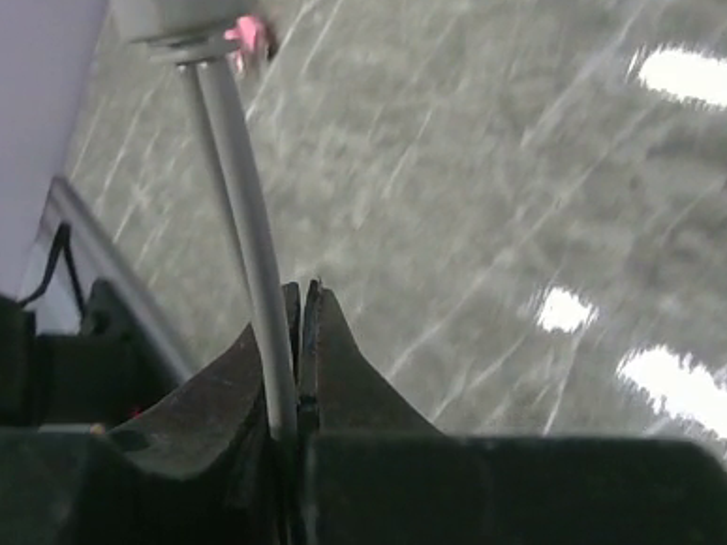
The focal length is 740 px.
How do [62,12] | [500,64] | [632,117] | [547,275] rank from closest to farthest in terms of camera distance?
1. [632,117]
2. [547,275]
3. [500,64]
4. [62,12]

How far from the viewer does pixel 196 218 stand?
1.573 feet

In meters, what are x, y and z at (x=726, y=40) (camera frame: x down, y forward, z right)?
(-0.071, 0.224, 0.111)

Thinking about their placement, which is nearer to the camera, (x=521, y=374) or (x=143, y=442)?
(x=143, y=442)

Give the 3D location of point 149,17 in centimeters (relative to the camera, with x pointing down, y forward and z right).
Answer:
(-2.4, 6.6, -2.0)

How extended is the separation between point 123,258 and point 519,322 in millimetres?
384

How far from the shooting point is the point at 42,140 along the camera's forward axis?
0.699 meters

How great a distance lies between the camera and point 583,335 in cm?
25.5

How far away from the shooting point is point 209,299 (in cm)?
45.6

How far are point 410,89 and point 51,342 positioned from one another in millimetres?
297

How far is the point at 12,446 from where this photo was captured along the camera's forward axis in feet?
0.111

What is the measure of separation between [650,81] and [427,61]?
111 mm

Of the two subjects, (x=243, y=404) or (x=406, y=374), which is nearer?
(x=243, y=404)

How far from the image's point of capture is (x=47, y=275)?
0.687m

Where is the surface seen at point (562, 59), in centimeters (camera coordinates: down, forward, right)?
(-7.9, 27.0, 7.3)

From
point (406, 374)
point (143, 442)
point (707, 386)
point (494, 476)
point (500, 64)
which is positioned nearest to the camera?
point (494, 476)

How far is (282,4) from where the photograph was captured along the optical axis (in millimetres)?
424

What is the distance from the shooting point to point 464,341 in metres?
0.295

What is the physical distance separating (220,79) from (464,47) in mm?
254

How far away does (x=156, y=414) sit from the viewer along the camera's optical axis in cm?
8.4

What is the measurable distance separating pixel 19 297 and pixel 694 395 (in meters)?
0.694

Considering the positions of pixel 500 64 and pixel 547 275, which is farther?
pixel 500 64

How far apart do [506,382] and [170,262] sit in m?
0.296
